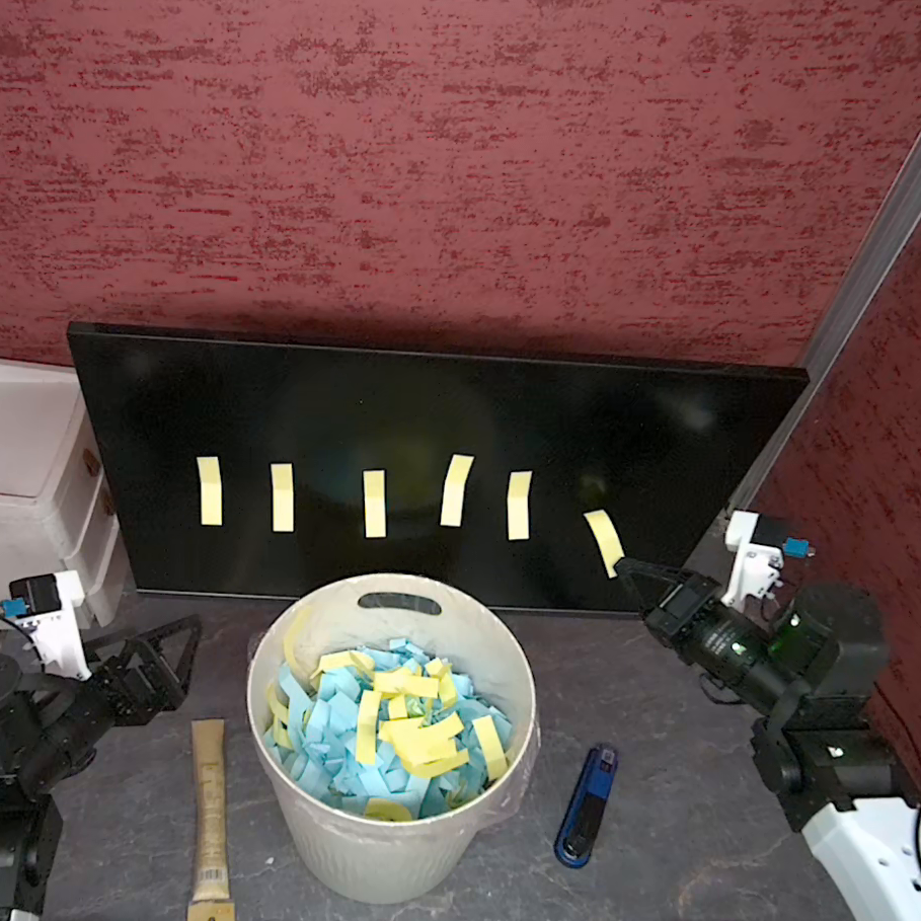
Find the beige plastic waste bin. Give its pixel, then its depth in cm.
(364, 858), 68.7 cm
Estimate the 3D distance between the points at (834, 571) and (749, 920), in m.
0.501
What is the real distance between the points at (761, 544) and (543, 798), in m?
0.428
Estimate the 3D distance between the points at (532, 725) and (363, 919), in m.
0.340
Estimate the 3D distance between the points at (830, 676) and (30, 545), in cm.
85.7
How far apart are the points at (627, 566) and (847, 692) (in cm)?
21.6
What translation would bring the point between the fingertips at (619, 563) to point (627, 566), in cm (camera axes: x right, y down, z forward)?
0.5, 0.3, -0.9
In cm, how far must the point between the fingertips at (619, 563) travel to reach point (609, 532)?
3.4
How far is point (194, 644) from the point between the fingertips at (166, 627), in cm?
5.8
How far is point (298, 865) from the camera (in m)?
0.846
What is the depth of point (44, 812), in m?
0.511
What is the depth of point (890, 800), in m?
0.503
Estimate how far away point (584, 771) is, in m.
0.927
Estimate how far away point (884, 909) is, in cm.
46.6
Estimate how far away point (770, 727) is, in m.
0.554
